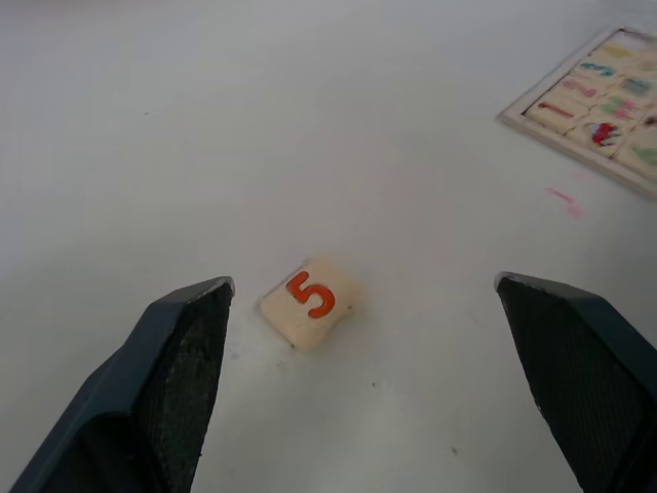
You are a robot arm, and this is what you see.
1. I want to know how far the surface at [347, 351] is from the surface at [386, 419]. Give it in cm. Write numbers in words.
three centimetres
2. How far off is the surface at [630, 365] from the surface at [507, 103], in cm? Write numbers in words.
twenty-four centimetres
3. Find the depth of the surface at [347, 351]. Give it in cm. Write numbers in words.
fifteen centimetres
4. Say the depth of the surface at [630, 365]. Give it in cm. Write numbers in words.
six centimetres
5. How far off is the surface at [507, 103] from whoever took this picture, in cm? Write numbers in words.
twenty-six centimetres
